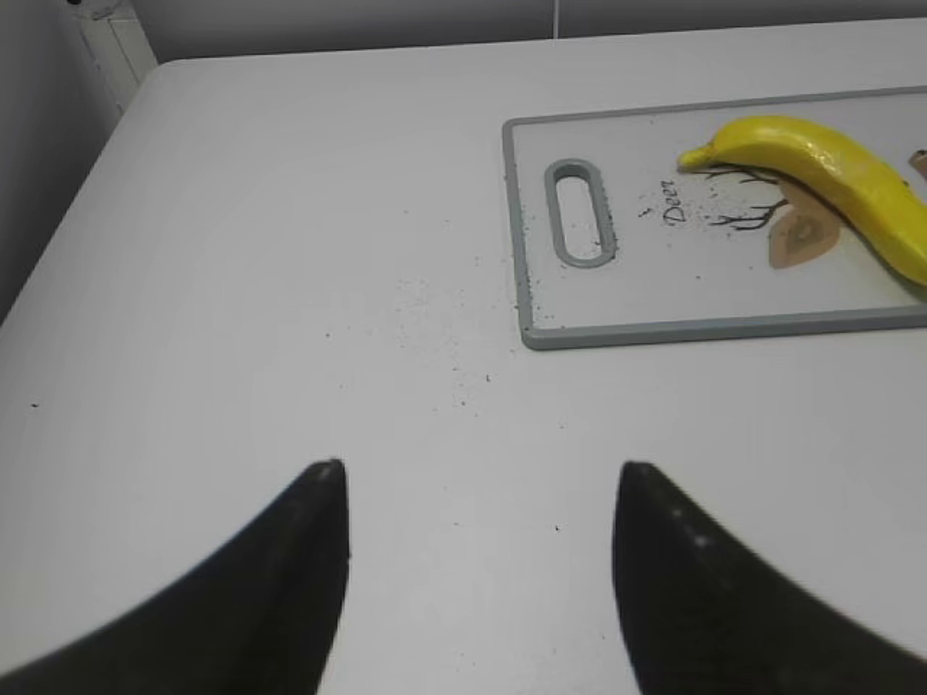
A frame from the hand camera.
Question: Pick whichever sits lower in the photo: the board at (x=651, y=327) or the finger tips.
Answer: the finger tips

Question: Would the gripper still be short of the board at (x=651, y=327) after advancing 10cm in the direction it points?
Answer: yes

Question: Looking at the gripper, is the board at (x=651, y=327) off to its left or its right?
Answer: right

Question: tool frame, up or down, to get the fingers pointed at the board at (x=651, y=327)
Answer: down

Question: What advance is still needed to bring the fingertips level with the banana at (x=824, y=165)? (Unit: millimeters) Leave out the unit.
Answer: 372

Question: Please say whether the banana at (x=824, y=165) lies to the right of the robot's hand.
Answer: yes

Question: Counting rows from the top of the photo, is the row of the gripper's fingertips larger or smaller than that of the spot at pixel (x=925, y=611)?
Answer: smaller

